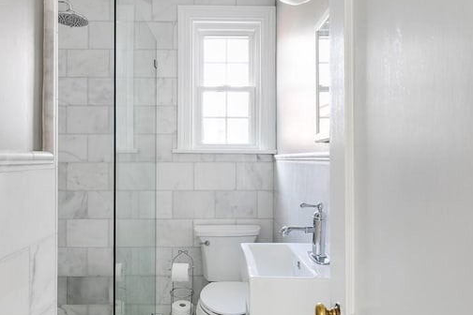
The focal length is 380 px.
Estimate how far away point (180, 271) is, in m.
2.68
